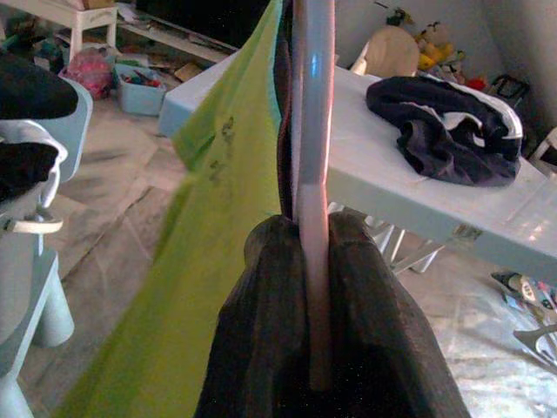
point <431, 161> or point <514, 391> nearer to camera
Answer in a sentence.
Of point <431, 161> and point <514, 391>, the shallower in depth is point <431, 161>.

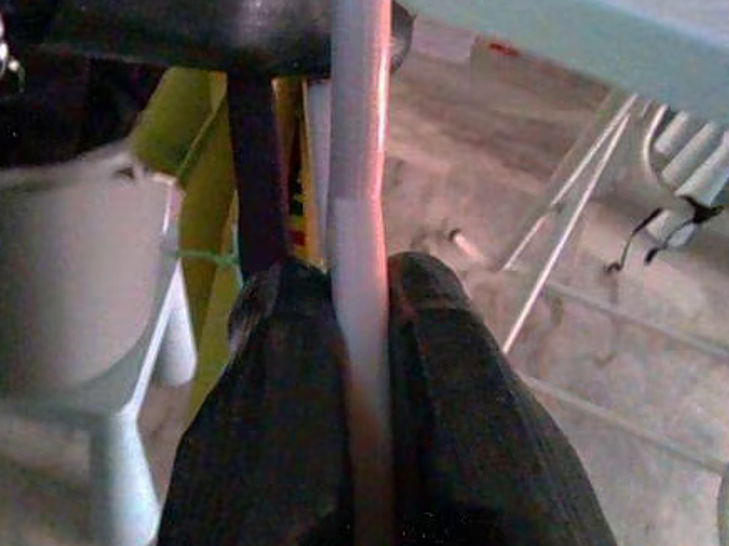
point <637, 167> or point <512, 374> nearer to camera
Answer in a sentence.
Of point <637, 167> and point <512, 374>, the shallower in depth is point <512, 374>.

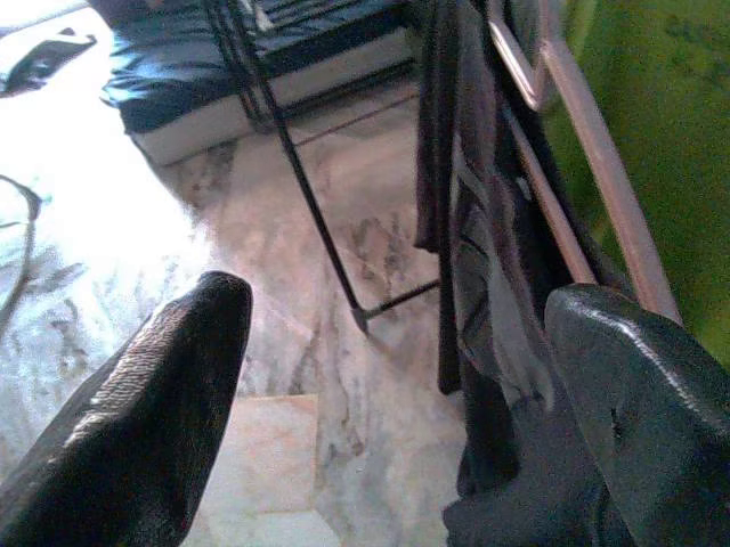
point <707, 356> or point <29, 229> nearer to camera
Answer in a sentence.
Of point <707, 356> and point <29, 229>, the shallower in depth is point <707, 356>.

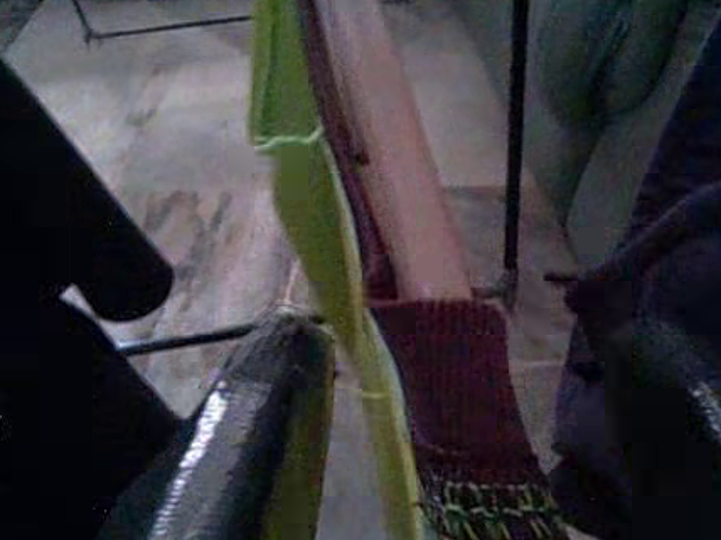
point <245, 318> or point <411, 222> nearer to camera
Answer in a sentence.
Of point <245, 318> and point <411, 222>, the shallower in depth is point <411, 222>.

